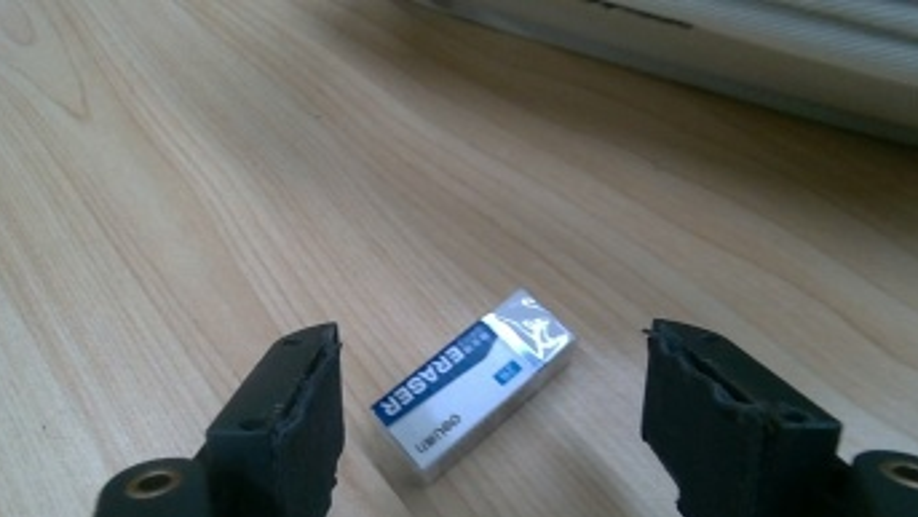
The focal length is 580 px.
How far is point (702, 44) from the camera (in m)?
0.132
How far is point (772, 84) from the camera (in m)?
0.146
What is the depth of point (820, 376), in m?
0.125
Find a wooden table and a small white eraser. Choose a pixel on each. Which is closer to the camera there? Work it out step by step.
Wooden table: at (81, 202), depth ~ 16.1 cm
Small white eraser: at (469, 384), depth ~ 11.6 cm
Compare the depths: 11.6 < 16.1
Closer: small white eraser
